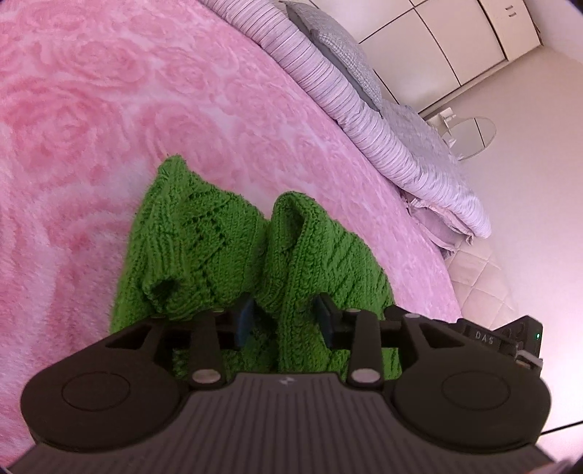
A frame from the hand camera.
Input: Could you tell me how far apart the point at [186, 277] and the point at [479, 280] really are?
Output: Approximately 1270 mm.
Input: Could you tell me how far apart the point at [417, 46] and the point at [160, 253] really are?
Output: Approximately 2366 mm.
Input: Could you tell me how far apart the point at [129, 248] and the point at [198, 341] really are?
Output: Approximately 73 mm.
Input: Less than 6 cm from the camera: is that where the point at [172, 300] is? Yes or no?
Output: No.
